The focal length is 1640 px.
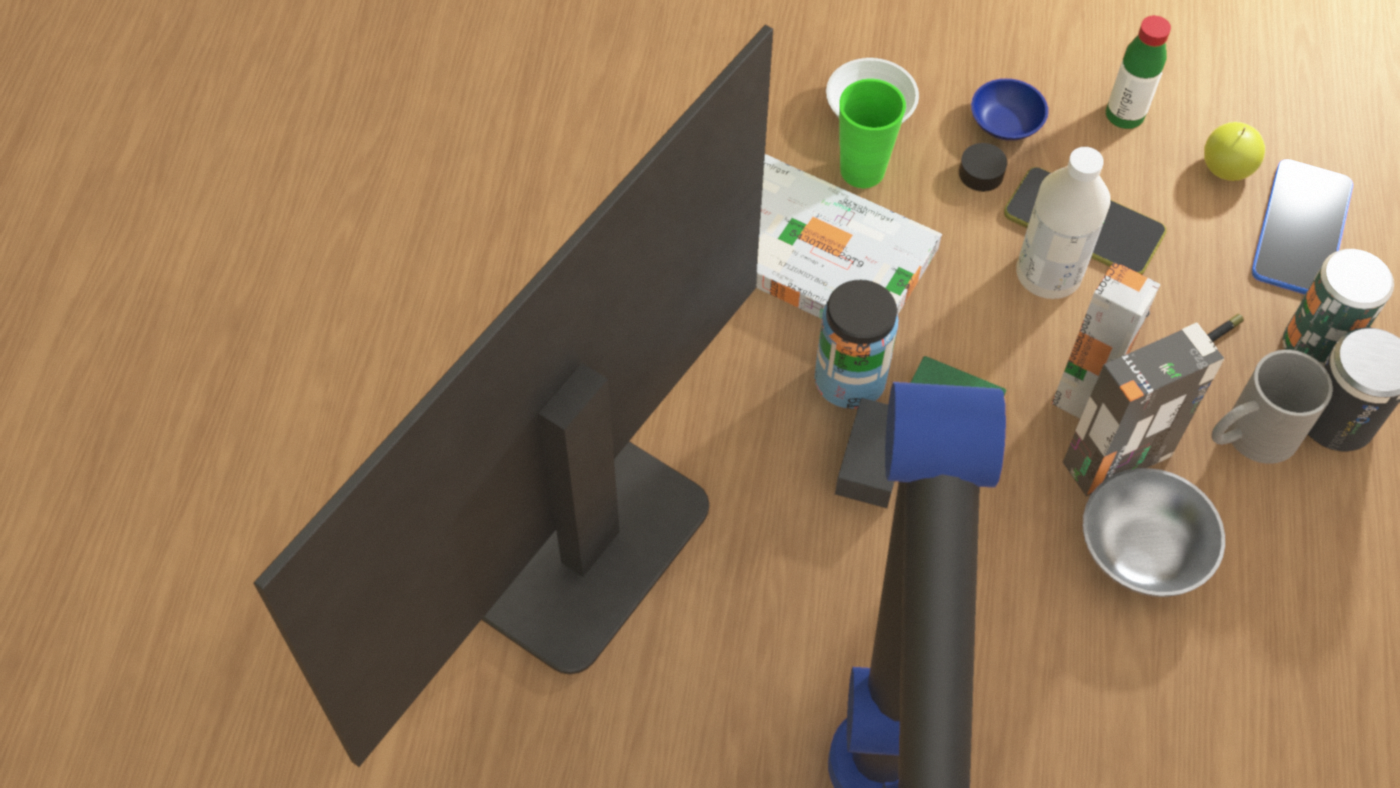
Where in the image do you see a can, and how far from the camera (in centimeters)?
[1359, 389], 146.4 centimeters

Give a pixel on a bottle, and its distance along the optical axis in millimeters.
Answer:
[1139,74], 1680 millimeters

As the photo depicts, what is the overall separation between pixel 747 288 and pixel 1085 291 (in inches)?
14.19

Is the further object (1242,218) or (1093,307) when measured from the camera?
(1242,218)

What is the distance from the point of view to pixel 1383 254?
1671mm

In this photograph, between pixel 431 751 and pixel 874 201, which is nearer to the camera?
pixel 431 751

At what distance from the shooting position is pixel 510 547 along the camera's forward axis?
1349mm

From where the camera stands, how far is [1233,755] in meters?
1.402

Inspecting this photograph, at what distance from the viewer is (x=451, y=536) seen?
1.228m

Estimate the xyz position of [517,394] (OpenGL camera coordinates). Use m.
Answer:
(-0.133, 0.000, -1.195)

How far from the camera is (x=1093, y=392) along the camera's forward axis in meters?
1.430

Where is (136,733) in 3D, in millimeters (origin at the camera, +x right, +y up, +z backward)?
(-482, -291, -1403)

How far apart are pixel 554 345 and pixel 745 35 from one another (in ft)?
2.378

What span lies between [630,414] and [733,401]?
0.560ft

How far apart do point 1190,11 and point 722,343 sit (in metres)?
0.690

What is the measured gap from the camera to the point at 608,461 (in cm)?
136.3

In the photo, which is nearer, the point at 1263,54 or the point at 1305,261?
the point at 1305,261

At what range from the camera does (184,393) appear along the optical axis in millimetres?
1575

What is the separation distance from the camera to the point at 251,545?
4.902 ft
